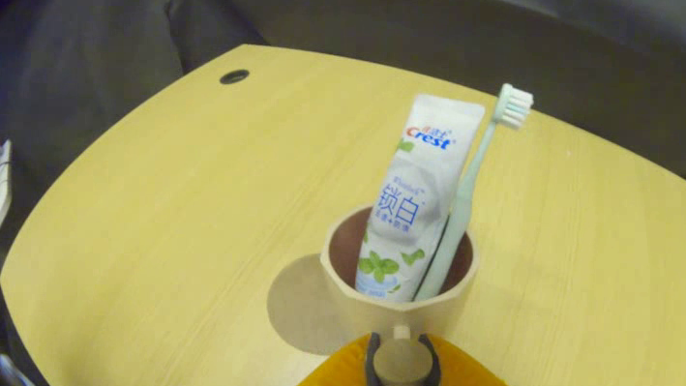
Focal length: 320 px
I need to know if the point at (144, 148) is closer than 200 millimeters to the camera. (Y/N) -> N
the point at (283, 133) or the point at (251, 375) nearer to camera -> The point at (251, 375)
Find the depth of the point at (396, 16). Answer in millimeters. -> Approximately 421 millimeters
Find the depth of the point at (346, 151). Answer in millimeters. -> Approximately 346 millimeters
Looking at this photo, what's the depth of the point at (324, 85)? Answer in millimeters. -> Approximately 462 millimeters
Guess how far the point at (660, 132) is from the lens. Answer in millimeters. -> Approximately 269 millimeters
